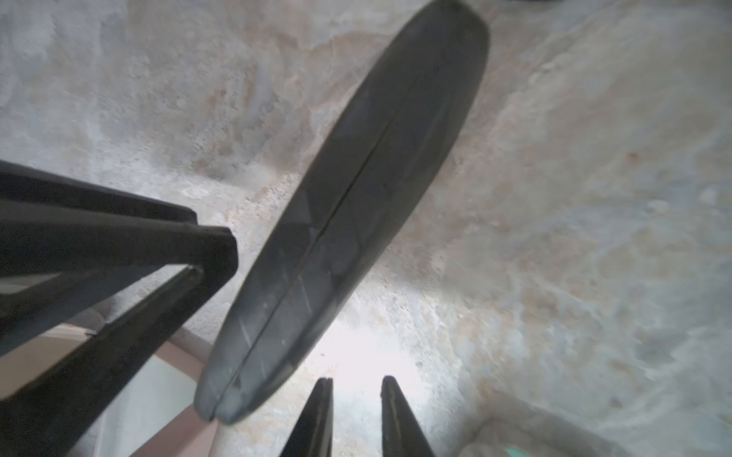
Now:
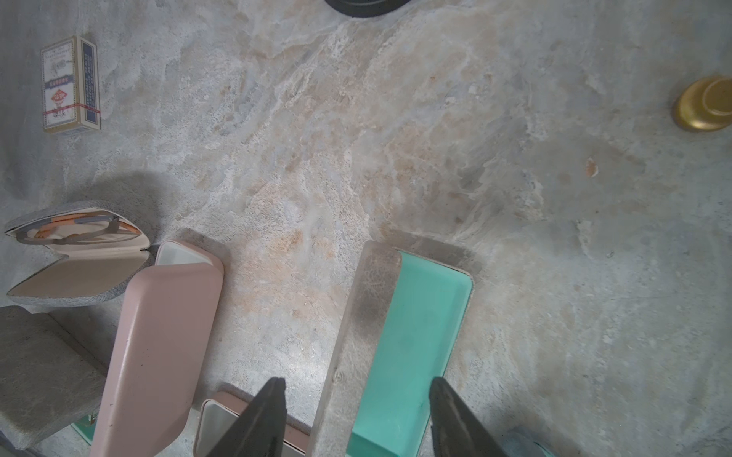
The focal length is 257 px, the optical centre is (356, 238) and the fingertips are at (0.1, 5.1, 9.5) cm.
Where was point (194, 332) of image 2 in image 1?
out of view
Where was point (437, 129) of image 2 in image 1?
[617, 253]
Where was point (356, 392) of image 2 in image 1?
out of view
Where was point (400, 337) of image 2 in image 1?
out of view
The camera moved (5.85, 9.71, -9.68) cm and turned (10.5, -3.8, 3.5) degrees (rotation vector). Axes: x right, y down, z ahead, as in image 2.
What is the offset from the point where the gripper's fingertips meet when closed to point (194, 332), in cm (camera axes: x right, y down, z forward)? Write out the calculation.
Same point in image 1: out of view, so can't triangulate
Estimated depth ≈ 21.9 cm
Right of the camera ≈ -13.8 cm
Down from the camera ≈ 7.4 cm
From the fingertips = (right, down, depth) − fingertips = (-13.8, 7.4, 21.9) − (0.1, 5.1, 9.5) = (-13.9, 2.3, 12.4) cm
Is that point where the fingertips would close? no
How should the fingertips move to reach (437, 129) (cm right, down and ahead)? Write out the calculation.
Same point in image 1: (617, 253)
Lens distortion: small
Corrected for the turn = (617, 253) rotated by (-10.5, 3.8, -3.5) degrees = (663, 286)
Disparity in x = 663 − 437 = 226 px
Pixels from centre = 663 − 356 = 307 px
Depth = (focal length × move right − pixels from centre × move ahead) ÷ disparity = (257 × 5.85 − 307 × (-9.68)) ÷ 226 = (1503.45 − (-2971.76)) ÷ 226 = 4475.21 ÷ 226 = 19.8 cm
Right of the camera ≈ 6.3 cm
Down from the camera ≈ -7.9 cm
From the fingertips = (right, down, depth) − fingertips = (6.3, -7.9, 19.8) − (0.1, 5.1, 9.5) = (6.2, -13.0, 10.3) cm
Is that point where the fingertips would close? no
